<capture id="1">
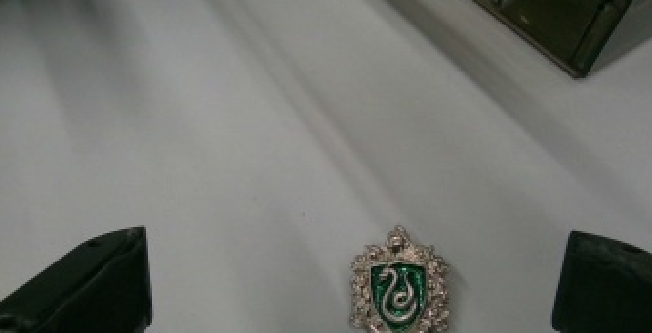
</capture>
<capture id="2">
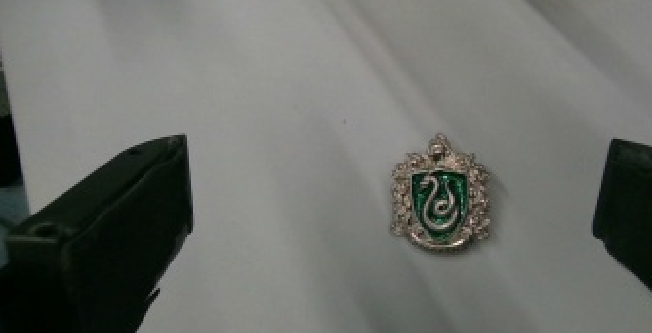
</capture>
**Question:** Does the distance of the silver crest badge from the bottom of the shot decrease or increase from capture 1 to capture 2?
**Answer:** increase

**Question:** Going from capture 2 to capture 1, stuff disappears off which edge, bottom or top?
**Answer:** bottom

